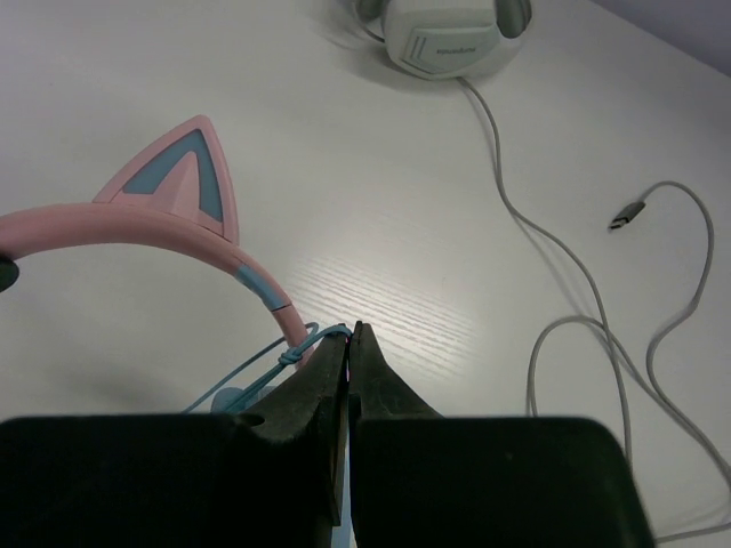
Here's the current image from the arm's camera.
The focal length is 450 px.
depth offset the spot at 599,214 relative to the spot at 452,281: 0.070 metres
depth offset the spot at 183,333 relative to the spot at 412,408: 0.249 metres
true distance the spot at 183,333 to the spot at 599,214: 0.419 metres
